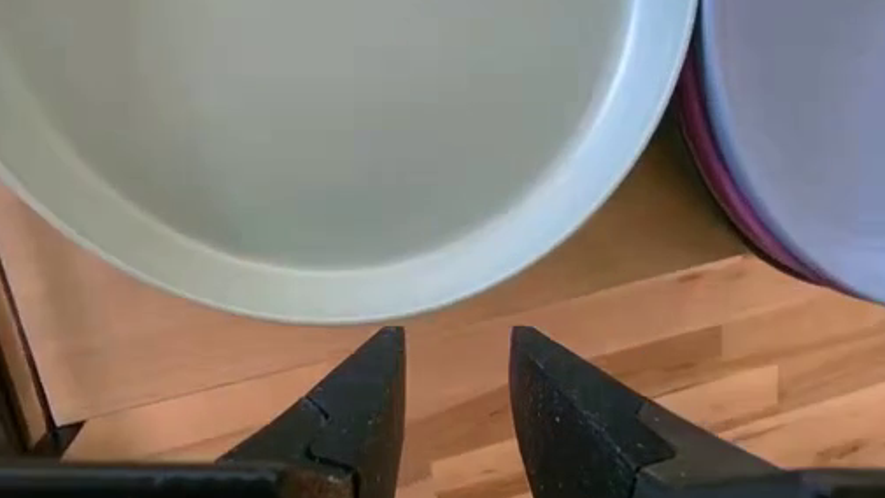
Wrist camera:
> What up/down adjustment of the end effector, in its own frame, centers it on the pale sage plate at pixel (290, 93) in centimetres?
Up 4.3 cm
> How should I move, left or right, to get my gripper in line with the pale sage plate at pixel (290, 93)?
Left
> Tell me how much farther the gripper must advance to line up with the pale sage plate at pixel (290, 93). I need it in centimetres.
7.1 cm
